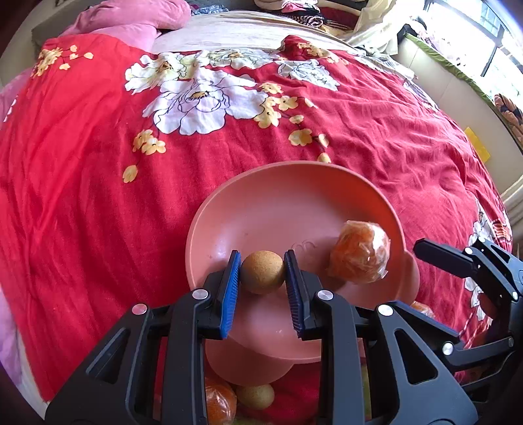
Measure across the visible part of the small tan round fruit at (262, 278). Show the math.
Real span ≈ 2.6 cm
Endpoints: (262, 250), (262, 295)
Span in the image = 295 - 250 = 45 px
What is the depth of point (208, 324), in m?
0.07
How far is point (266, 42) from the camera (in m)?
0.43
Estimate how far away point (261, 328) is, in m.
0.10
